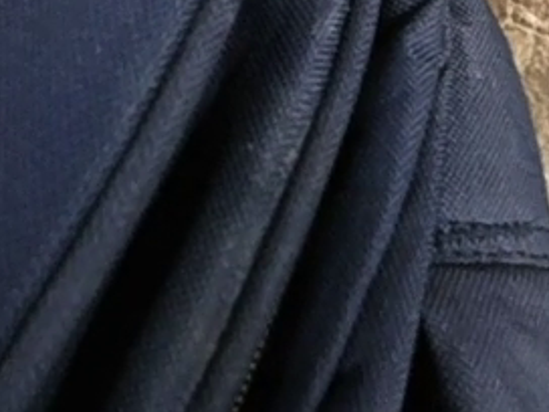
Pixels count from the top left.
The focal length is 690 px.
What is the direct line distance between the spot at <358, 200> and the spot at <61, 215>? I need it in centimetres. 3.9
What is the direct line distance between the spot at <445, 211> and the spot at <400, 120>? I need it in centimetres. 1.6
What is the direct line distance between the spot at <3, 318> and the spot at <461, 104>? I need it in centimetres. 7.8
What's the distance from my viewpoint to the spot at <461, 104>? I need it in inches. 4.3
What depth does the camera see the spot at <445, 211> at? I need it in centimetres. 10.1
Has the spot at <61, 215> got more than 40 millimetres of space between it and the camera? Yes
